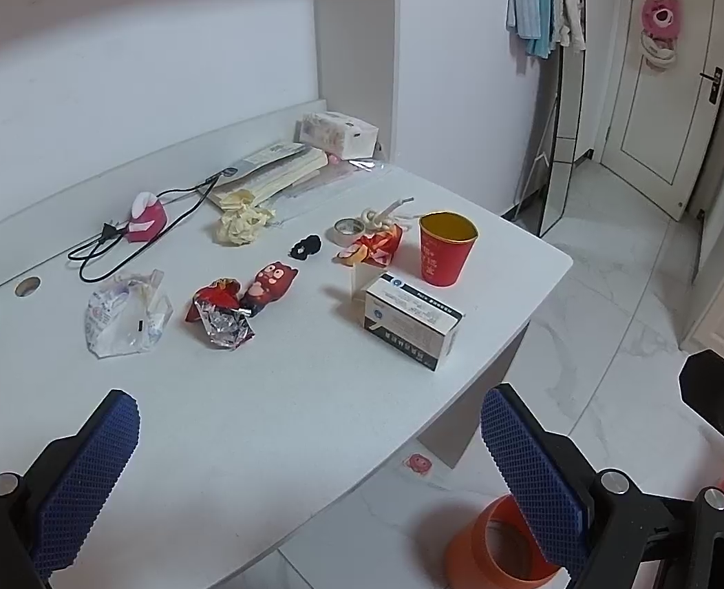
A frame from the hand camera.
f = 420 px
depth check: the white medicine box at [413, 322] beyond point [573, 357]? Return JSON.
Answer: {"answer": false}
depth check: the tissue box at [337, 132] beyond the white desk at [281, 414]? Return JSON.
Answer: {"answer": true}
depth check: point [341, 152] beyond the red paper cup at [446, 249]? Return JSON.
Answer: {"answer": true}
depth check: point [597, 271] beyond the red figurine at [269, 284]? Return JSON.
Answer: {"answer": true}
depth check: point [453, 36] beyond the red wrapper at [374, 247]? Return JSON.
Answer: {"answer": true}
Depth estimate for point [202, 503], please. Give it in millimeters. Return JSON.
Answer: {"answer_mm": 321}
